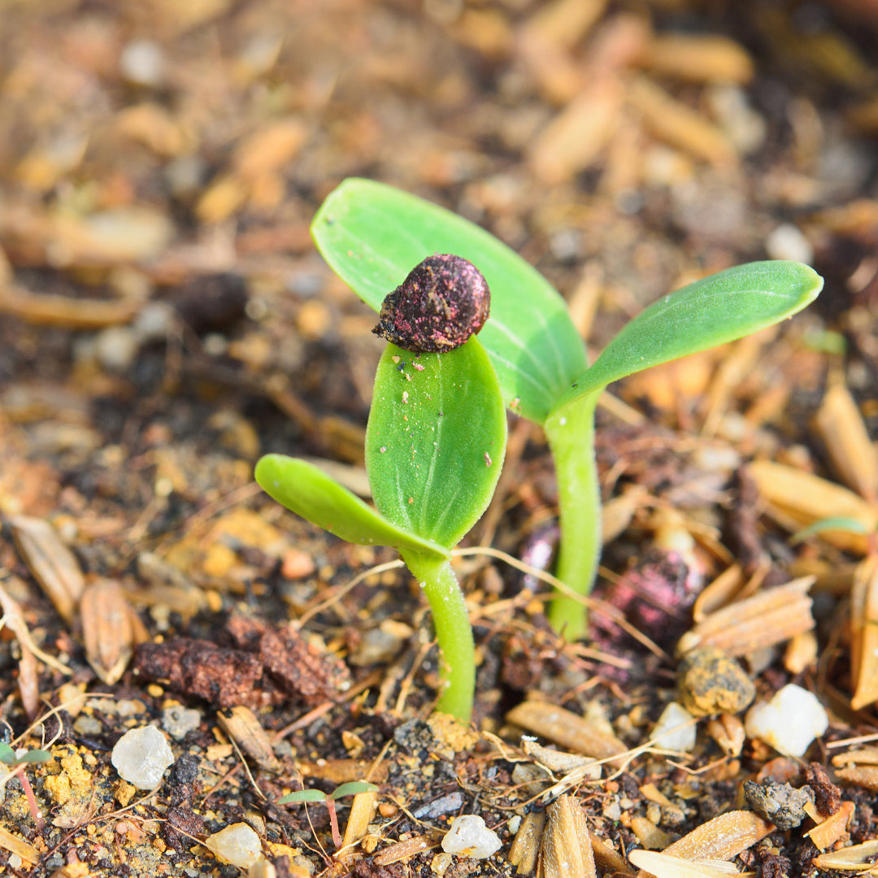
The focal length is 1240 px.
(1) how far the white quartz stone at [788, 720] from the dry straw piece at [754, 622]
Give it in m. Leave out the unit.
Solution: 0.007
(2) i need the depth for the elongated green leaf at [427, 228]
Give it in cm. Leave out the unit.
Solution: 7.9
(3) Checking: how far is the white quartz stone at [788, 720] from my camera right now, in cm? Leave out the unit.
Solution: 7.9
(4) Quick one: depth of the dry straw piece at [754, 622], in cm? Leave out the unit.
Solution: 8.3
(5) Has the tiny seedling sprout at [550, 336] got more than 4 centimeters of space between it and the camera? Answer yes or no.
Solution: Yes
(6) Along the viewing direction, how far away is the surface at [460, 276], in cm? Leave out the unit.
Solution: 6.9
